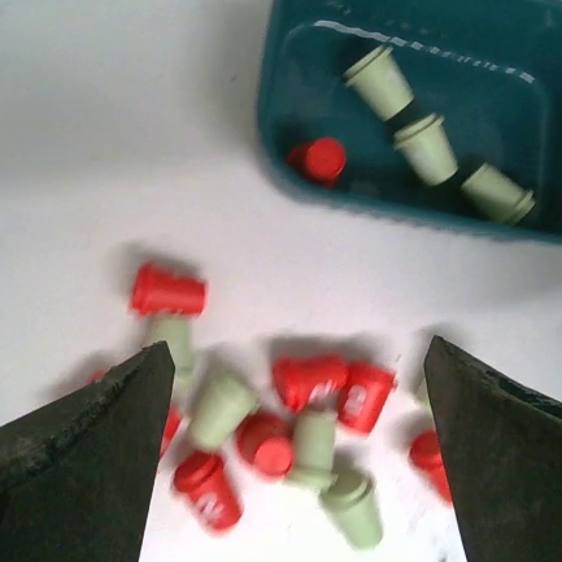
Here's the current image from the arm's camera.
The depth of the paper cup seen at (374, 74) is 34 centimetres.
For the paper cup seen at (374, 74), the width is 3 centimetres.
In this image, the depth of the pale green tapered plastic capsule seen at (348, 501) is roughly 31 centimetres.
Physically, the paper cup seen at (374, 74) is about 4 centimetres in length.
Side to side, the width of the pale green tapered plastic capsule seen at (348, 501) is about 3 centimetres.
